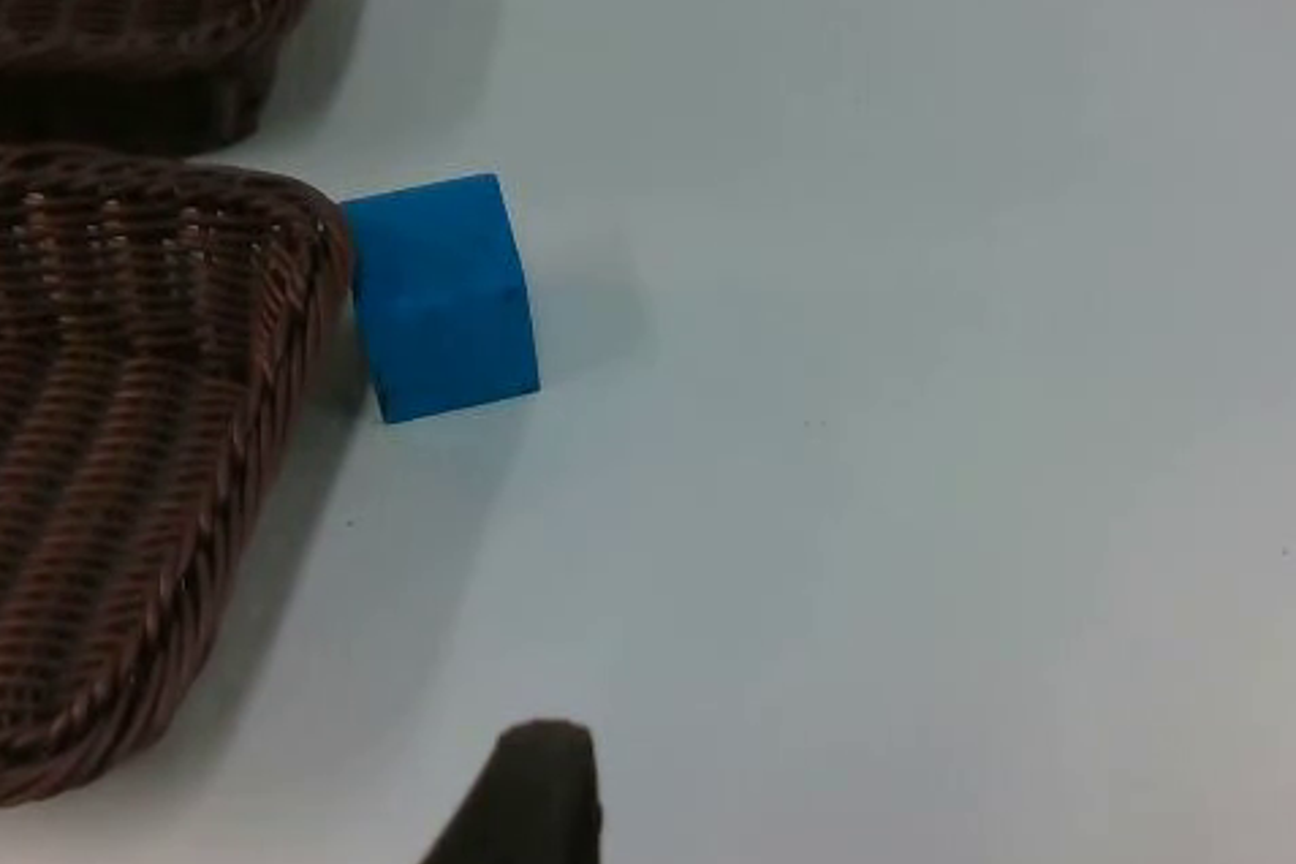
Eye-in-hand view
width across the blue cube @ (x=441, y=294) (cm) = 4.8
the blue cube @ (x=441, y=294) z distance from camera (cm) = 46.9
